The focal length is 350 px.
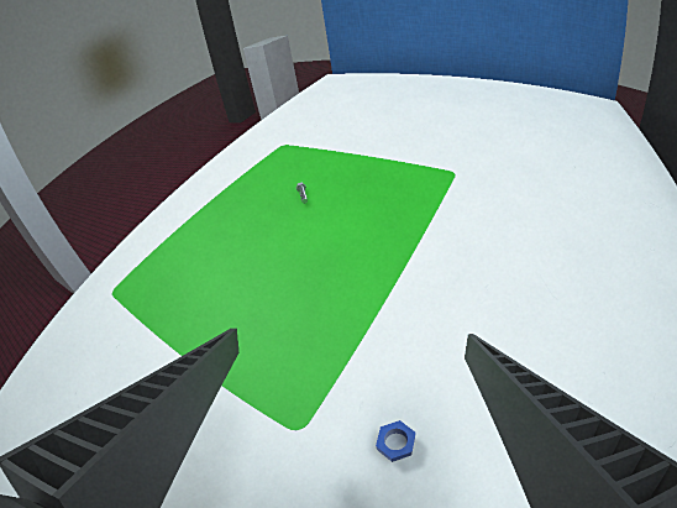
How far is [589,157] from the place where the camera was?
0.338m

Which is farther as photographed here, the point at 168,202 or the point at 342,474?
the point at 168,202

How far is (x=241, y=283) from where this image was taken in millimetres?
275

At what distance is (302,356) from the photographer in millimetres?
219

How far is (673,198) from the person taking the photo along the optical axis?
26.2 cm

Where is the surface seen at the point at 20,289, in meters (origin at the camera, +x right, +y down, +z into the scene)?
(-2.323, 0.291, 1.760)

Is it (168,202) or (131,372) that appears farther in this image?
(168,202)

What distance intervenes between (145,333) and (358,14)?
72.0 cm

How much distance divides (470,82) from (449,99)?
118 mm

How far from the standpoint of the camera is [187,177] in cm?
239.8

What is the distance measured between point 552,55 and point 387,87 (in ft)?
1.164

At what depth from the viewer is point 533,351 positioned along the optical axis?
19.1 cm

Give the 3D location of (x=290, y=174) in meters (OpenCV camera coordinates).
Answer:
(-0.055, -0.091, 0.389)

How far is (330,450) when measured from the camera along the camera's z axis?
0.171 m

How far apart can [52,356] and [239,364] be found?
205 mm

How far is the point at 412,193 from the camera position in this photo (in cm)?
32.9
